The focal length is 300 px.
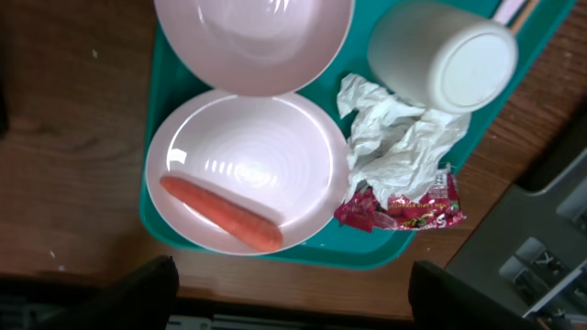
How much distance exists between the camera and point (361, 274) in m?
0.405

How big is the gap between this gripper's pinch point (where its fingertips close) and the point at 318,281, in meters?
0.331

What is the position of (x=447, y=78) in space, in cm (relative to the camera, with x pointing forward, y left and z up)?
(17.8, -9.2, 5.3)

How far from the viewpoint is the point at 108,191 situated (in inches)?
11.20

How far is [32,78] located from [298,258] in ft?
0.977

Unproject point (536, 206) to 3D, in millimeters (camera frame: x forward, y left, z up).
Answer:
(327, -268, -45)

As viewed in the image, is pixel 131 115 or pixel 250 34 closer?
pixel 250 34

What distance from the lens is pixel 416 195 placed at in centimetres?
26.0

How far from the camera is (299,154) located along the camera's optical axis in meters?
0.285

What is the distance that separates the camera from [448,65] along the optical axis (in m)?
0.174

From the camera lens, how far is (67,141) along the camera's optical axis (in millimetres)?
254

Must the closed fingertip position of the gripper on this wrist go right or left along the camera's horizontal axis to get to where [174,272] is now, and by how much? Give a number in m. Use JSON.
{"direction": "left", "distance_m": 0.038}

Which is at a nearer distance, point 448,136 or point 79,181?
point 448,136

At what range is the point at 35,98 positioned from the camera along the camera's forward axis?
0.233m

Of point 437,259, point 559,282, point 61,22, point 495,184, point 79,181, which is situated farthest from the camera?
point 437,259

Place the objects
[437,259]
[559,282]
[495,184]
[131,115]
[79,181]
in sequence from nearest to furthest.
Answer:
[131,115] → [79,181] → [559,282] → [495,184] → [437,259]

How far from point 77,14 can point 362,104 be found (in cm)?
22.1

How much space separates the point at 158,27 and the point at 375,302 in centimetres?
44.3

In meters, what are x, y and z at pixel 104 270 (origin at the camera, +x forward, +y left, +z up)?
(0.337, 0.218, -0.120)

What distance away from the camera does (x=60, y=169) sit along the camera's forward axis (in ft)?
0.875

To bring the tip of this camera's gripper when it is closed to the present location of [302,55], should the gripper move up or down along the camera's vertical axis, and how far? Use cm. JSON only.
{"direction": "up", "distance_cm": 11.6}

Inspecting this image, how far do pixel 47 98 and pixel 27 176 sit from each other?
0.273 ft

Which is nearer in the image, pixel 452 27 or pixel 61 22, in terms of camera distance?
pixel 452 27

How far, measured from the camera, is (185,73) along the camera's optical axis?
236 mm

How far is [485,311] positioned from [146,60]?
25.6 centimetres

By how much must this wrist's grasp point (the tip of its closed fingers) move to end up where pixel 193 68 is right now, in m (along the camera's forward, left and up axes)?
(0.098, 0.065, 0.097)

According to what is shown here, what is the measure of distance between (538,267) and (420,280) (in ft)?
1.072
